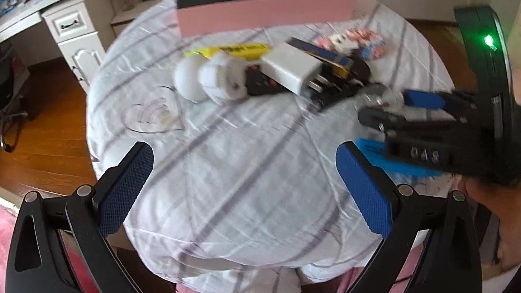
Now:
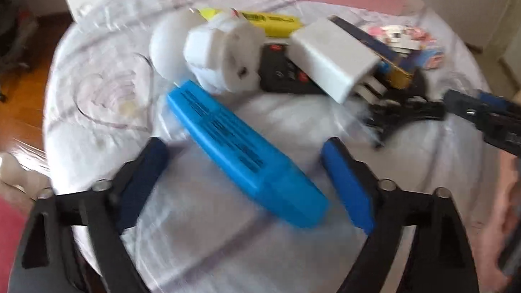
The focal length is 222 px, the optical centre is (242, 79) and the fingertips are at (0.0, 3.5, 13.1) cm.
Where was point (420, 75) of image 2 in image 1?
[364, 65]
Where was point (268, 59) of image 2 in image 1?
[250, 76]
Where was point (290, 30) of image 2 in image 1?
[262, 53]
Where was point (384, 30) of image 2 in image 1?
[330, 39]
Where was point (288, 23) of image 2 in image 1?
[261, 49]
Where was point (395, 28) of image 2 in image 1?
[337, 36]
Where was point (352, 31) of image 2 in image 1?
[303, 47]
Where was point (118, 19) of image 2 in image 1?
[138, 64]
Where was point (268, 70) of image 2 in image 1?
[251, 82]
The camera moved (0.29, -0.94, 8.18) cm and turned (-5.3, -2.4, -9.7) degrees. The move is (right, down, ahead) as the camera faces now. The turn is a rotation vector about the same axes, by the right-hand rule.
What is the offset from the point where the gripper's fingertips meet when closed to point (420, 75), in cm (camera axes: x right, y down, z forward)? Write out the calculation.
Same point in image 1: (364, 65)
Lens distortion: too large to triangulate
Estimated depth ≈ 14.3 cm
Right of the camera ≈ 15.1 cm
Down from the camera ≈ -0.3 cm
From the fingertips = (right, down, depth) - fingertips = (15.1, -0.3, 14.3) - (0.0, 3.5, 13.1) = (15.1, -3.8, 1.2) cm
Would closing now pinch that exact spot? no
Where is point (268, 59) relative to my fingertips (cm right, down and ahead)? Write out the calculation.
Same point in image 1: (250, 76)
Lens distortion: small
Without the rotation = (250, 76) rotated by (5.3, 2.4, 9.7) degrees = (261, 58)
Parallax in x = 261 - 268 = -7 px, too small to triangulate
Estimated depth ≈ 14.6 cm
Right of the camera = (x - centre x) * depth / focal length = (268 - 242) * 14.6 / 222 = 1.7 cm
Down from the camera = (y - centre y) * depth / focal length = (59 - 79) * 14.6 / 222 = -1.3 cm
From the fingertips = (right, down, depth) - fingertips = (1.7, -1.3, 14.6) - (0.0, 3.5, 13.1) = (1.7, -4.8, 1.5) cm
Would closing now pinch that exact spot? no
